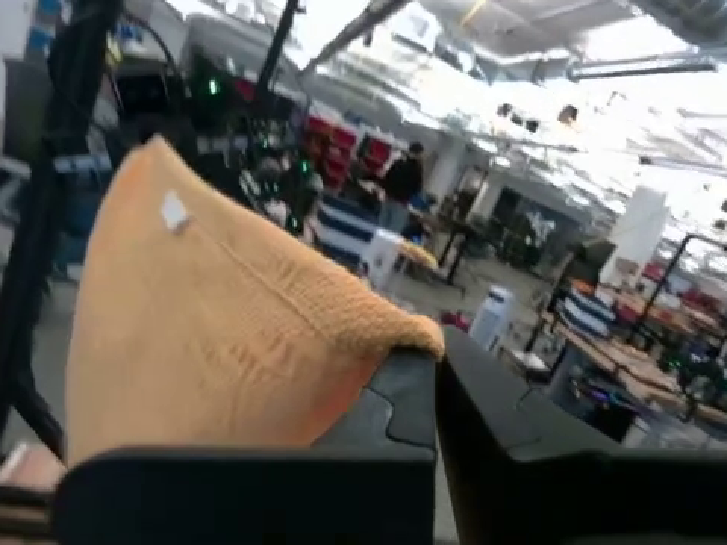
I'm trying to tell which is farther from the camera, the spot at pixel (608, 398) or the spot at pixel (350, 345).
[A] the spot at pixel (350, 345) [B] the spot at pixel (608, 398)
B

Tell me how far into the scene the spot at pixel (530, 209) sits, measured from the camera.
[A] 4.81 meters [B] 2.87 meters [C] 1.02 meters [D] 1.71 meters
A

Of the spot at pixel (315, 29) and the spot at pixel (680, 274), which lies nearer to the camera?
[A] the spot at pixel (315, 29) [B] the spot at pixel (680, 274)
B

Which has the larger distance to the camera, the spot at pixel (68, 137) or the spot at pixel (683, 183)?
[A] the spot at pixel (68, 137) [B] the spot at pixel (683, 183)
B

